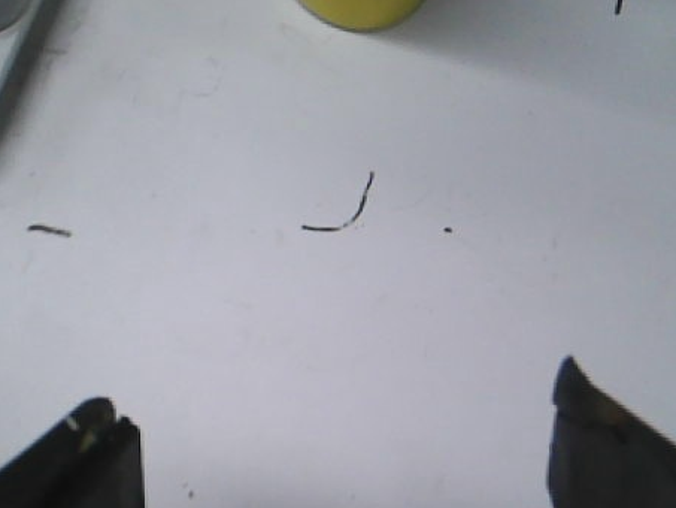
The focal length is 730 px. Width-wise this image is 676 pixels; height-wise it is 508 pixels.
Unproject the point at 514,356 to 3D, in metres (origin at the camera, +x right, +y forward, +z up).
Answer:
(0.065, 0.272, -0.038)

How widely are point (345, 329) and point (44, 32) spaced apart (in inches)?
6.46

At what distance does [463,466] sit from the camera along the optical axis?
25.9 centimetres

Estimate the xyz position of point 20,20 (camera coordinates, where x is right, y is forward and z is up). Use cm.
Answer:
(-11.4, 26.3, 8.4)

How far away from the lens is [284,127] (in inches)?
11.31

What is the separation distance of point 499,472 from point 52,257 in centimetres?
17.5

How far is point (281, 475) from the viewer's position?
252mm

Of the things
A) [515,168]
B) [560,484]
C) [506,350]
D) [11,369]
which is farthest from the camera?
[515,168]

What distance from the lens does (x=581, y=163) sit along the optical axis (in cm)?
29.7

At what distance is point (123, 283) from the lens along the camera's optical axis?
0.263m

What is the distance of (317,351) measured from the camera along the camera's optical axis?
0.265m

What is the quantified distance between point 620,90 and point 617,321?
0.324ft

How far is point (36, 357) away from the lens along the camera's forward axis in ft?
0.830

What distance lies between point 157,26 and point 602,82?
0.184 metres

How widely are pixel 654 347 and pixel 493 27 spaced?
14.4cm

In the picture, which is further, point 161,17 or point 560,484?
point 161,17

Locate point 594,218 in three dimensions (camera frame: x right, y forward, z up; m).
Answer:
(0.101, 0.291, 0.014)

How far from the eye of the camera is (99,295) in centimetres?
26.1

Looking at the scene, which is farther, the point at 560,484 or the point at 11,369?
the point at 11,369

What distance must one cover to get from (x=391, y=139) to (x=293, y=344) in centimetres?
9.0

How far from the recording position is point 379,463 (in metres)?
0.256

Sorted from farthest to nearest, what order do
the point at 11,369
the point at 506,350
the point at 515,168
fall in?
the point at 515,168, the point at 506,350, the point at 11,369

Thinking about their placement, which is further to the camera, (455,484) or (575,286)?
(575,286)
